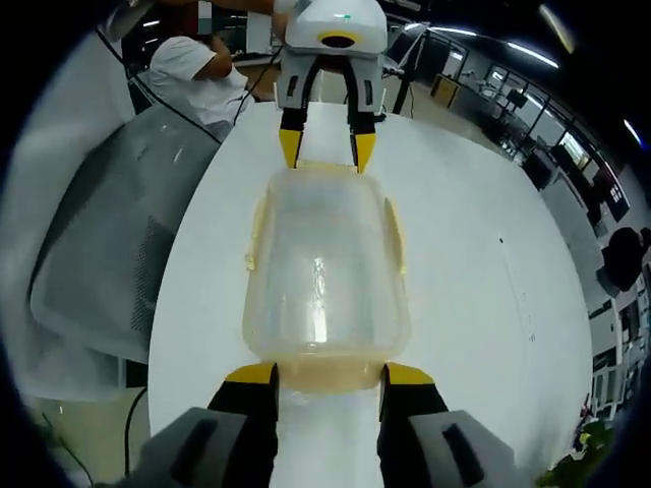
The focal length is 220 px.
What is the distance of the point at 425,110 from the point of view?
267.9 cm

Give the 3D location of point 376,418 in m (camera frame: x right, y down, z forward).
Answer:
(0.055, 0.176, 0.182)

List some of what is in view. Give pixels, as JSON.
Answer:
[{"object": "grey mesh chair", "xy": [112, 244]}]

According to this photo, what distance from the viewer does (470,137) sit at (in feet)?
8.256

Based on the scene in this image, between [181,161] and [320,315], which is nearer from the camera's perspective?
[320,315]

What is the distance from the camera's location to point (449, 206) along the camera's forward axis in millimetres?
356

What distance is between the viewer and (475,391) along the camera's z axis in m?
0.197

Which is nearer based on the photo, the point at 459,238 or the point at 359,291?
the point at 359,291

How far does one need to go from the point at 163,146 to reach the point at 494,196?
2.449 ft

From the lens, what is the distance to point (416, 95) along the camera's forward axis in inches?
124.11

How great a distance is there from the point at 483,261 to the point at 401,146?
0.321m

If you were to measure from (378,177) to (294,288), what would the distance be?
0.276m

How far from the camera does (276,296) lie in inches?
7.26

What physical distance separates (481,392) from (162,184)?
0.590m

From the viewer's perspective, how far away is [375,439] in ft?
0.552

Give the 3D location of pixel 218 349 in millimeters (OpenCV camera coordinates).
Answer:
(-119, 100, 199)

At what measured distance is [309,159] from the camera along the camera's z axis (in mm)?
367

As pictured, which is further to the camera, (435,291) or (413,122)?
(413,122)
